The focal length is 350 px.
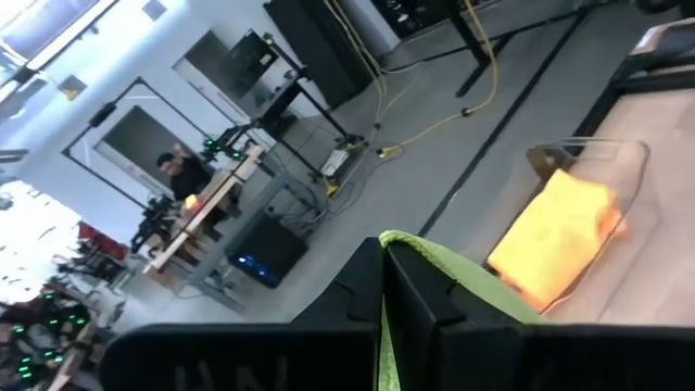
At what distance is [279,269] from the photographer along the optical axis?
2.889m

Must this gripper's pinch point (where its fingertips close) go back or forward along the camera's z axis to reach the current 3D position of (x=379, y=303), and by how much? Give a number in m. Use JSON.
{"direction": "back", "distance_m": 0.041}

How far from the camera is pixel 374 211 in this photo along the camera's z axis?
2662mm

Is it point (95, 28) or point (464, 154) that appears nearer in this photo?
point (464, 154)

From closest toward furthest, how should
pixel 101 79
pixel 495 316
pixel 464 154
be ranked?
pixel 495 316, pixel 464 154, pixel 101 79

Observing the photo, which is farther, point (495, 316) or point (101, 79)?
point (101, 79)

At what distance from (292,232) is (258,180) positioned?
59.4cm

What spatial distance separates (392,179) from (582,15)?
179.5cm

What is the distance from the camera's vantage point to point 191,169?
3059 millimetres

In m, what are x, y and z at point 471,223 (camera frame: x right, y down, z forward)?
(0.657, 0.133, 1.901)

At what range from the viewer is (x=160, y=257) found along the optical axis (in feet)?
8.716

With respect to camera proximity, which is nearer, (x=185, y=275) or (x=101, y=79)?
(x=185, y=275)

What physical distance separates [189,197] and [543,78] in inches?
109.55

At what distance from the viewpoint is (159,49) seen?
3528mm

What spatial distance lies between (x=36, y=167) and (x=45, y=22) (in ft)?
4.555

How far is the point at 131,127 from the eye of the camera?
318.9 cm

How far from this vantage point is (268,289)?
9.681 ft

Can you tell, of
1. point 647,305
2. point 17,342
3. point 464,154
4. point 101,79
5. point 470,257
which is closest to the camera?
point 647,305

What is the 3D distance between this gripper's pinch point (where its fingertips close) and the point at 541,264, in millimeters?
419

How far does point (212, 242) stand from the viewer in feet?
9.427

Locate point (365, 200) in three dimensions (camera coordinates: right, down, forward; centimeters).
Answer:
(12.1, 1.4, 285.5)

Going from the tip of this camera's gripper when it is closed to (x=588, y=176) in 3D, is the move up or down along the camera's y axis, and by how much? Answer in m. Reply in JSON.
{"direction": "up", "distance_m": 0.053}

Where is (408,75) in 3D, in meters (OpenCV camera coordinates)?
(0.680, -1.434, 4.085)

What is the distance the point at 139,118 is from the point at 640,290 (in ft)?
12.168

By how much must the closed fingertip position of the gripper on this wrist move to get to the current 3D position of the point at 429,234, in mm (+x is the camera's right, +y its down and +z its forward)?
(455, 189, 1964)

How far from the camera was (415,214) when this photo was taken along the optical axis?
2.283 meters

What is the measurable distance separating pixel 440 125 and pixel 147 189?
9.075 feet
